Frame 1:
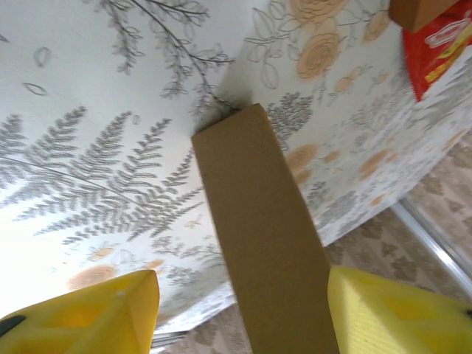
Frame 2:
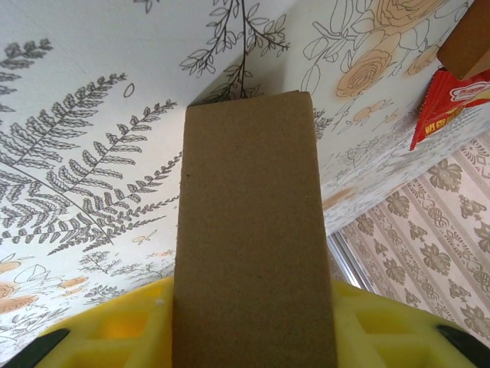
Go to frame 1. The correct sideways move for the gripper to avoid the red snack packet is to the left.
